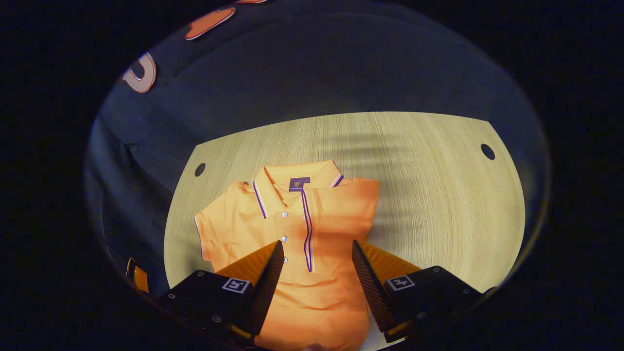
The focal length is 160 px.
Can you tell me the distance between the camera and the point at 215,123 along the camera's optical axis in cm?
39.0

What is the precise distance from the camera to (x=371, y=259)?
0.102m

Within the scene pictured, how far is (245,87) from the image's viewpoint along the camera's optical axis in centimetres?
27.0

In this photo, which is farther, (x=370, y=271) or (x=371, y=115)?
(x=371, y=115)

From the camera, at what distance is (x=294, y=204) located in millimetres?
261

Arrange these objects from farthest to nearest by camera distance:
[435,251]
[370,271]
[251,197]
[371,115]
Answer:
1. [371,115]
2. [251,197]
3. [435,251]
4. [370,271]

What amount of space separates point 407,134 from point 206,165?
554 mm

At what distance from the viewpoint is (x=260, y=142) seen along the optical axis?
384mm

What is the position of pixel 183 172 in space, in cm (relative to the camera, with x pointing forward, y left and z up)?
(43.9, 48.4, 3.0)

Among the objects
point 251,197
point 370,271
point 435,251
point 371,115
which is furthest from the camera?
point 371,115

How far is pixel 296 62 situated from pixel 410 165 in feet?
1.011

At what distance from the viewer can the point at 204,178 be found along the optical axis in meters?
0.380

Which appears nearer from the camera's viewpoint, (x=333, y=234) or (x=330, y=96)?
(x=333, y=234)

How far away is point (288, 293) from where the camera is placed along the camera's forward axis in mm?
188

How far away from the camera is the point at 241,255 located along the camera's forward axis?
0.236m

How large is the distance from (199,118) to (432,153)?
0.627 meters

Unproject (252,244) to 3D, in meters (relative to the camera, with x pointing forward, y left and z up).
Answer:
(0.245, 0.108, -0.133)

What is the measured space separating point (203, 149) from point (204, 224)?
32.5 cm

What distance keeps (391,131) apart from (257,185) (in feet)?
1.038

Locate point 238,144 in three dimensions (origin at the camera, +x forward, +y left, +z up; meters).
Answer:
(0.408, 0.216, 0.115)

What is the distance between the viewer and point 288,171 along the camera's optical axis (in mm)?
305

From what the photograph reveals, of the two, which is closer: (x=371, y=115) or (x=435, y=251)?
(x=435, y=251)

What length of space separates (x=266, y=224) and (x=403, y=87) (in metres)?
0.424
